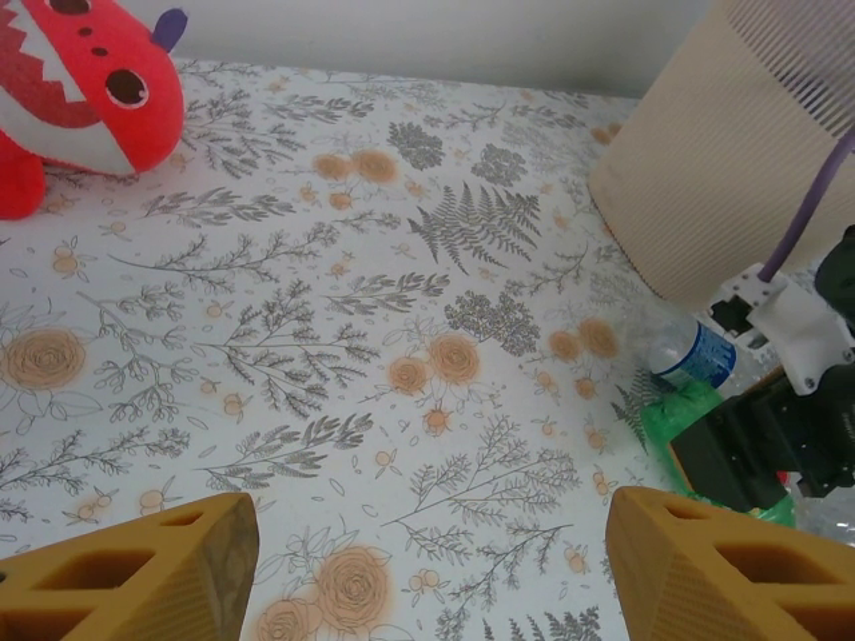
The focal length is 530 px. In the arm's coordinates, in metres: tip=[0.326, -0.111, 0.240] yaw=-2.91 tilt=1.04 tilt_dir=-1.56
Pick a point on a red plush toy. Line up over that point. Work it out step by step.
Red plush toy: pixel (90, 87)
Going straight down, the gripper lands at: (282, 604)
Offset right in the picture ≈ -0.158 m
Offset up in the picture ≈ 0.262 m
Picture right, in the arm's axes = (cos(yaw), sin(yaw)) = (cos(-2.91), sin(-2.91)) = (-0.973, -0.230)
Picture up, in the arm's axes = (-sin(yaw), cos(yaw)) = (0.230, -0.973)
Move = offset right × picture right + offset up × picture up = -0.158 × (-0.973, -0.230) + 0.262 × (0.230, -0.973) = (0.214, -0.219) m
Goal = tip + move = (0.326, -0.111) + (0.214, -0.219) = (0.540, -0.330) m
Distance to move = √(0.214² + (-0.219)²) = 0.306 m
Lined up before moving (within 0.02 m)? 0.306 ≥ 0.02, so no
